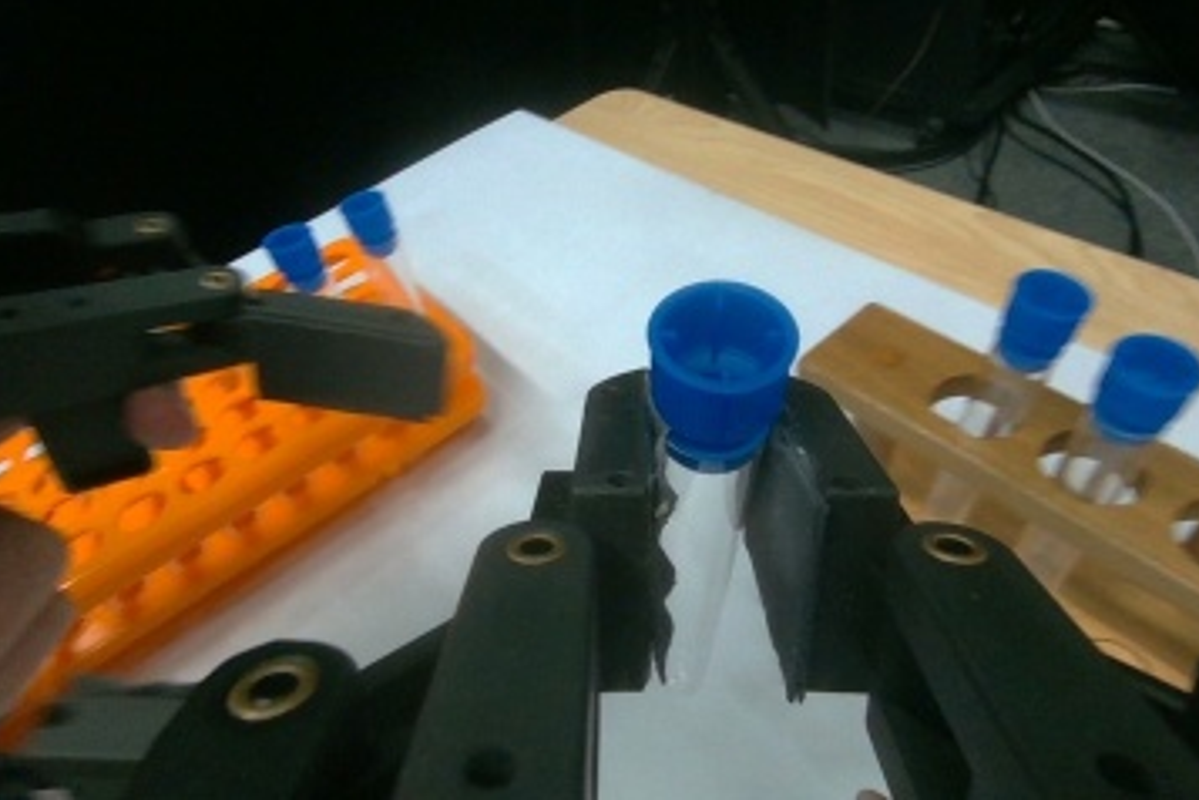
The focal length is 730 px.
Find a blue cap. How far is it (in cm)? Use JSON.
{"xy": [723, 334], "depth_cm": 7.3}
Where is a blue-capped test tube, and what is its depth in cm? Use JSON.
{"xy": [1049, 304], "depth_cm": 15.5}
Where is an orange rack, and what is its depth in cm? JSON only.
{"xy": [172, 529], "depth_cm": 25.1}
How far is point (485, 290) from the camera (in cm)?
39.8
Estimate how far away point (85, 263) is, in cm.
14.7
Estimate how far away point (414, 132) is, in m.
1.122
